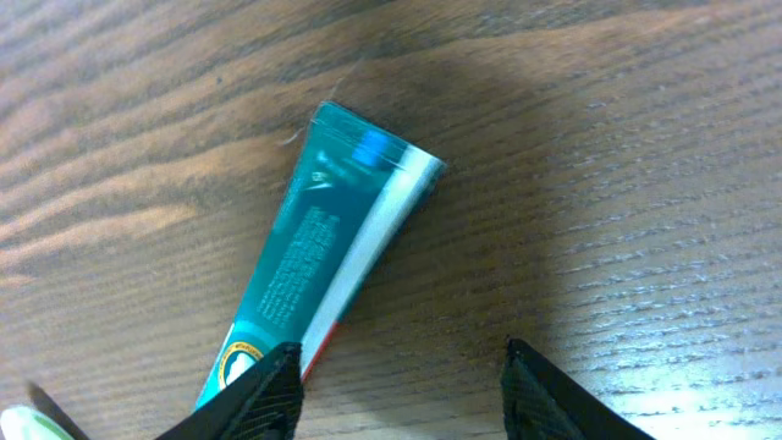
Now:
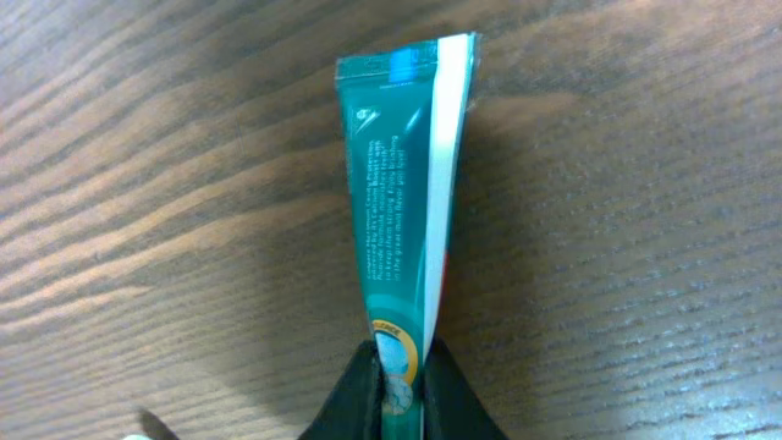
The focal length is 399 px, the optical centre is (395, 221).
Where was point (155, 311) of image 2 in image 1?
[40, 298]
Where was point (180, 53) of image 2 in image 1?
[51, 61]
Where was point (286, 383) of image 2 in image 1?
[148, 367]
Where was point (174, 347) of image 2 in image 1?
[57, 331]
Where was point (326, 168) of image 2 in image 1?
[177, 181]
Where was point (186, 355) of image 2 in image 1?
[67, 338]
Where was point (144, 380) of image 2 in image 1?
[33, 359]
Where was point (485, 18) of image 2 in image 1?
[306, 55]
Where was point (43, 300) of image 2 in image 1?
out of view
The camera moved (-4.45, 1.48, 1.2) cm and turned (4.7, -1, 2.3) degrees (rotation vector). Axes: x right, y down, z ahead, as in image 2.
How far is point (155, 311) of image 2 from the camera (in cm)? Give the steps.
In image 1: (40, 298)
Lens distortion: small
Corrected for the turn = (40, 298) rotated by (-4.7, 1, -2.3) degrees = (49, 345)
Disparity in x = 49 - 155 = -106 px
Pixels from centre = 49 - 395 = -346 px
Depth = (focal length * move right - pixels from centre * move ahead) / disparity = (399 * (-4.45) - (-346) * 1.2) / (-106) = (-1775.55 - (-415.2)) / (-106) = -1360.35 / (-106) = 12.8 cm
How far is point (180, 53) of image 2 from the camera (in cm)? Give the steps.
In image 1: (51, 61)
Lens distortion: small
Corrected for the turn = (51, 61) rotated by (-4.7, 1, -2.3) degrees = (67, 113)
Disparity in x = 67 - 180 = -113 px
Pixels from centre = 67 - 395 = -328 px
Depth = (focal length * move right - pixels from centre * move ahead) / disparity = (399 * (-4.45) - (-328) * 1.2) / (-113) = (-1775.55 - (-393.6)) / (-113) = -1381.95 / (-113) = 12.2 cm
